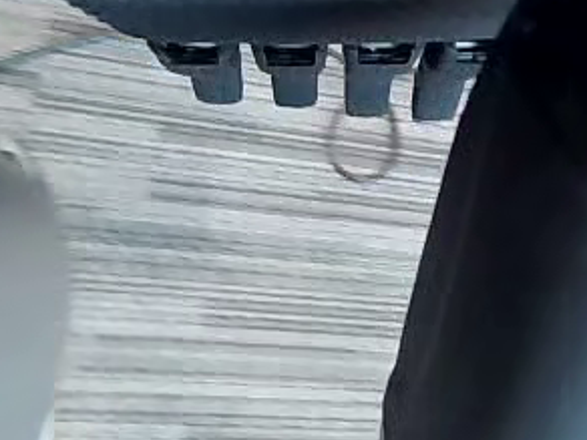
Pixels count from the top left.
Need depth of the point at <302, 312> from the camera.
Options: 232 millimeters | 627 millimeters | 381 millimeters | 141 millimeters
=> 627 millimeters
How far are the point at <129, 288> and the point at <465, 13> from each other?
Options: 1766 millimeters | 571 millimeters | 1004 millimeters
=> 571 millimeters
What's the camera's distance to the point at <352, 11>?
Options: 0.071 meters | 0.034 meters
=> 0.071 meters
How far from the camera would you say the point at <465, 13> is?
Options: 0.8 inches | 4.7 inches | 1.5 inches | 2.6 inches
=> 2.6 inches
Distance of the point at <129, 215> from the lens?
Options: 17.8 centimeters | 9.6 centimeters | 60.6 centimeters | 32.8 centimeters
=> 60.6 centimeters
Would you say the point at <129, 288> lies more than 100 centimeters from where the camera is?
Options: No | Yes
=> No
